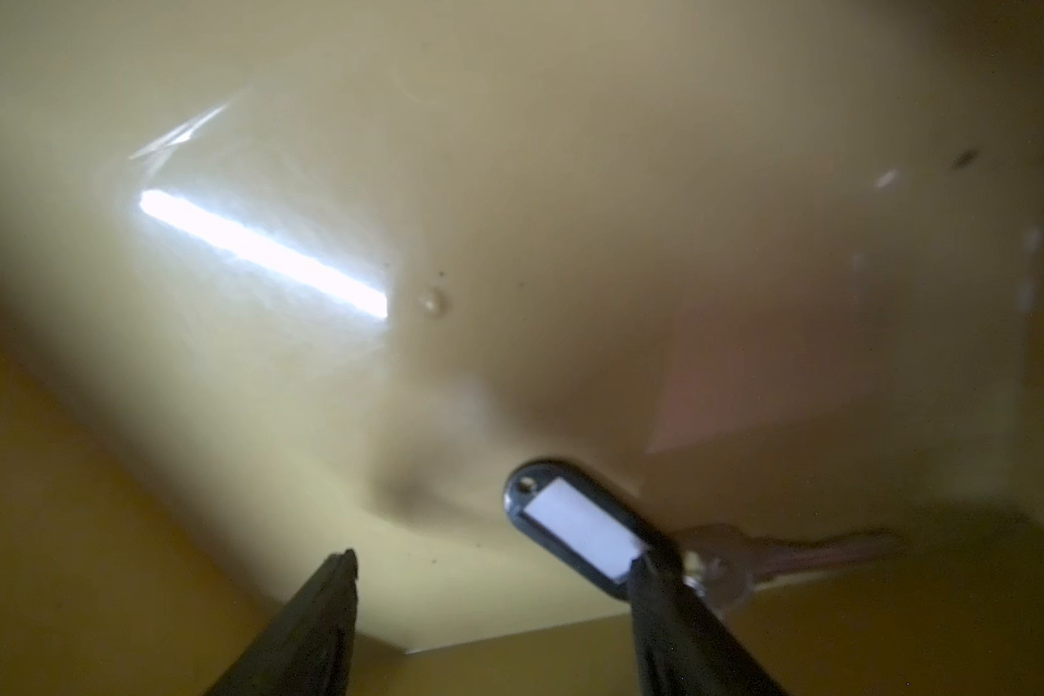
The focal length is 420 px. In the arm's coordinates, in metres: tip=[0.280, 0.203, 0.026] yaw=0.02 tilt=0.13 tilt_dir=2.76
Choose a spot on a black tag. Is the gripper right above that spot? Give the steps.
Black tag: pixel (583, 531)
Going straight down, the gripper lands at: (495, 527)
Offset right in the image ≈ 0.021 m
Offset up in the image ≈ 0.006 m
Image right, in the arm's axes = (cos(yaw), sin(yaw)) = (cos(0.02), sin(0.02)) = (1.000, 0.020)
Image up, in the arm's axes = (-sin(yaw), cos(yaw)) = (-0.020, 1.000)
Move = offset right × image right + offset up × image up = 0.021 × (1.000, 0.020) + 0.006 × (-0.020, 1.000) = (0.021, 0.006) m
Goal = tip + move = (0.280, 0.203) + (0.021, 0.006) = (0.301, 0.209) m
Distance to move = √(0.021² + 0.006²) = 0.022 m
Lined up (within 0.02 m)? 0.022 ≥ 0.02, so no
